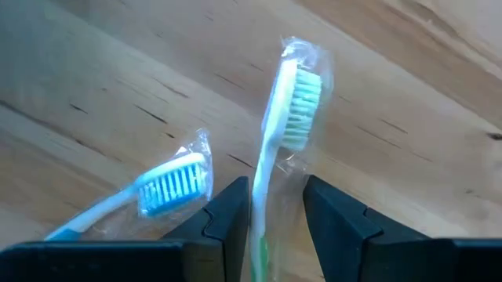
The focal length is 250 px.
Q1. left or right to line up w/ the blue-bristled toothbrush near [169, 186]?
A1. left

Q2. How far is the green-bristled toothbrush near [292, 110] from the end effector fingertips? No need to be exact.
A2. approximately 3cm

